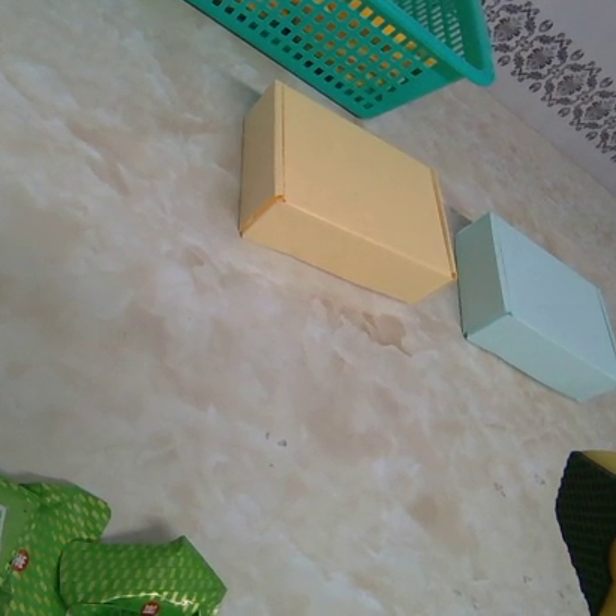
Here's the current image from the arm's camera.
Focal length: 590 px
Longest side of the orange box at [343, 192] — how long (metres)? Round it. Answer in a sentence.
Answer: The longest measurement of the orange box at [343, 192] is around 0.16 metres.
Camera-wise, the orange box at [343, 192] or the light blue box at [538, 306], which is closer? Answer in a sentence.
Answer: Looking at the orange box at [343, 192] and the light blue box at [538, 306], what sits nearer the lens is the orange box.
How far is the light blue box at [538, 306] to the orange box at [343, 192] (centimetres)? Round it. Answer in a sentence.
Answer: The segment joining the light blue box at [538, 306] and the orange box at [343, 192] has a length of 20 centimetres.
